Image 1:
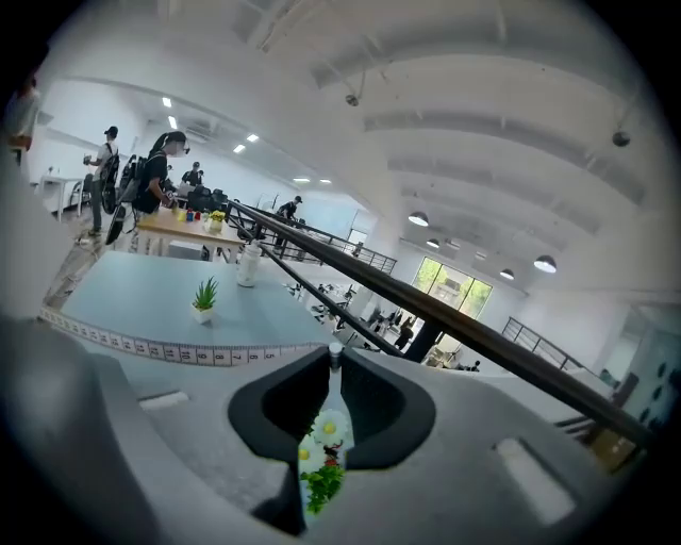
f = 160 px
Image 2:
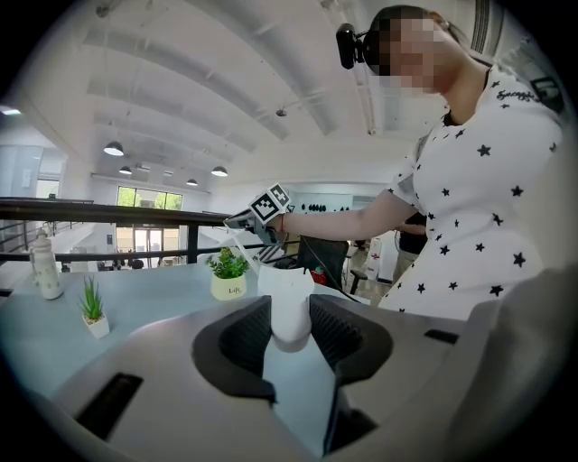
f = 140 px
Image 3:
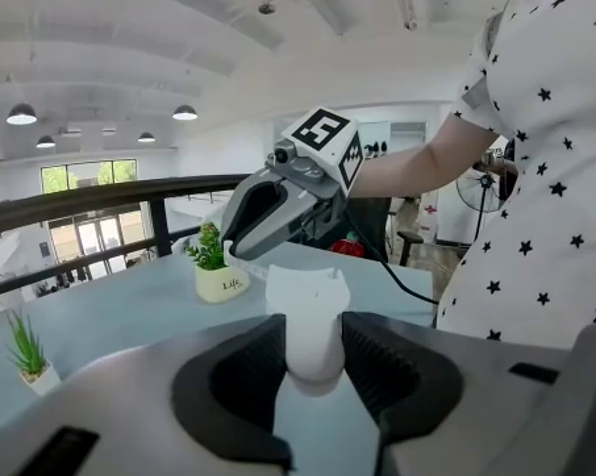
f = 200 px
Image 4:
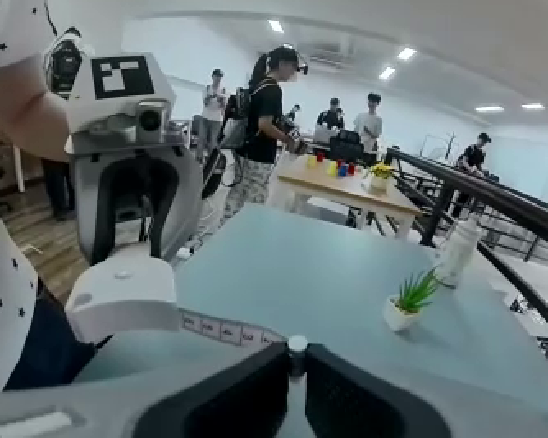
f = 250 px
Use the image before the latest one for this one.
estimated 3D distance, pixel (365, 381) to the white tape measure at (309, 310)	0.05 m
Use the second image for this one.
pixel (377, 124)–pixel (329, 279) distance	3.28 m
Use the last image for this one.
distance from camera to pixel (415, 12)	1.89 m
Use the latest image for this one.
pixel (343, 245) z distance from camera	0.67 m
